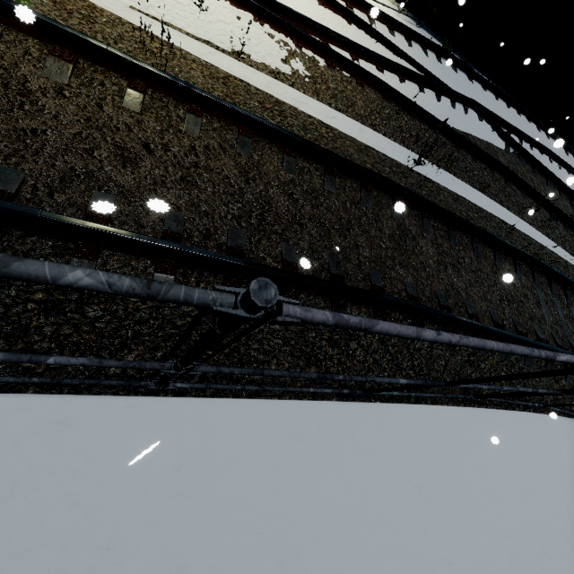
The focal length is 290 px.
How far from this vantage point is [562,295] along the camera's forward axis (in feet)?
22.3

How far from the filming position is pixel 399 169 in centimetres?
545

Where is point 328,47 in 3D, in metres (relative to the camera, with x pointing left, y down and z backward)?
(-0.77, -4.40, -5.29)

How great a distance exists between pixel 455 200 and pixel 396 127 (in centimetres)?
197

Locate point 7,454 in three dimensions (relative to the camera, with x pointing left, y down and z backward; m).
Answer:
(1.78, 1.06, -1.83)

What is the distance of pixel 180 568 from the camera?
200 centimetres

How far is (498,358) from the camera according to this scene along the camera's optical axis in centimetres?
456

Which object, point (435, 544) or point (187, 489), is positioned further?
point (435, 544)

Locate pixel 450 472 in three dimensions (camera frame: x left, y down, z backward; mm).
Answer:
(-1955, 2212, -3428)

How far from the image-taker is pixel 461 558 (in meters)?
3.05

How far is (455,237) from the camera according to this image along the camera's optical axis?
5293mm

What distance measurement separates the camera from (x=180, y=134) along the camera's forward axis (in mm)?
3242

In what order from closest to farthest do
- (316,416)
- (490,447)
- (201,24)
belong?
(316,416)
(490,447)
(201,24)

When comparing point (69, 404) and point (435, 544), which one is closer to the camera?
point (69, 404)

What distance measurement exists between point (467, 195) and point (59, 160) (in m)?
7.56

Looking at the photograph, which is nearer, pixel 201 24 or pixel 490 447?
pixel 490 447

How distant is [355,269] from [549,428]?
4400 millimetres

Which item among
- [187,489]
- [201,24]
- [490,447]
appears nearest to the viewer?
[187,489]

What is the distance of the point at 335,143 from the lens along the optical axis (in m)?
4.70

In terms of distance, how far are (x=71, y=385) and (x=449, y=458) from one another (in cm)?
406

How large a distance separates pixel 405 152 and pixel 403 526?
6217 mm

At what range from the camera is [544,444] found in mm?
4527

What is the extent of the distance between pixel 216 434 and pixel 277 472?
65 cm
